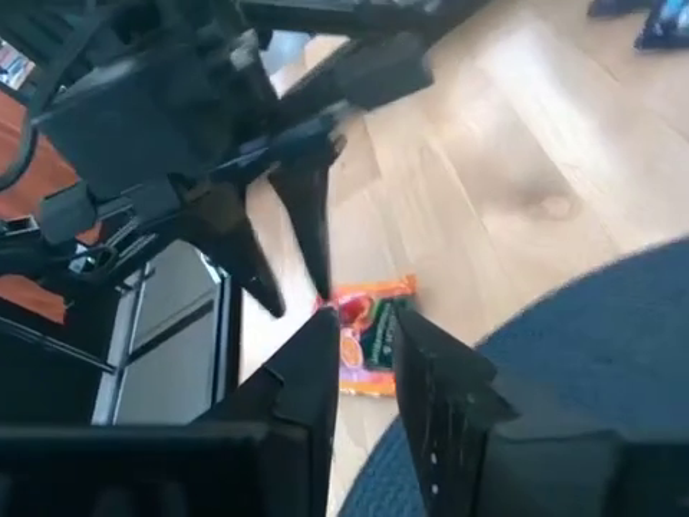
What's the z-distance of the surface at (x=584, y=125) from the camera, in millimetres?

Looks like 248 mm.

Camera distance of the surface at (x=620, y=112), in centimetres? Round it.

Looks like 24 cm.

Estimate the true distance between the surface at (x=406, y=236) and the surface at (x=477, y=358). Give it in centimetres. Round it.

About 21 cm apart.

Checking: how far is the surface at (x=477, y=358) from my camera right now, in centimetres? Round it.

I'd estimate 8 cm.

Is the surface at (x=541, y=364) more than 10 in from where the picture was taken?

No

